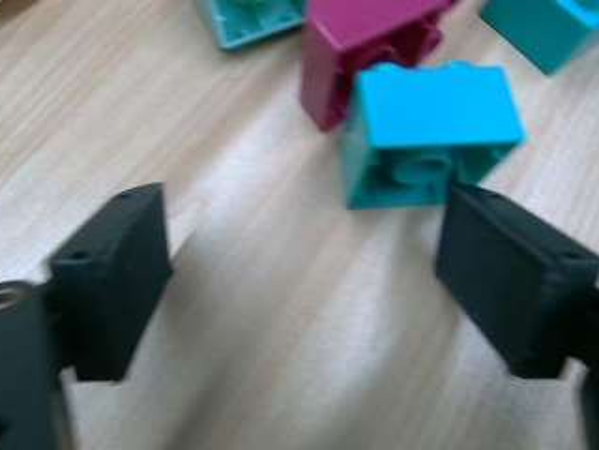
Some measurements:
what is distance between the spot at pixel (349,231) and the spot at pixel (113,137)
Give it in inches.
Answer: Around 2.9in.
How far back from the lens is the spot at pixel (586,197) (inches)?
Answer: Around 4.5in.
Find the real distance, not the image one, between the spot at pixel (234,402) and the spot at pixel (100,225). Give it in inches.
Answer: Around 2.0in.
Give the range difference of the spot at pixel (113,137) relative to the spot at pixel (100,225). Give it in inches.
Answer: Around 1.7in.
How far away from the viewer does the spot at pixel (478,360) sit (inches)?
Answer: Around 3.8in.
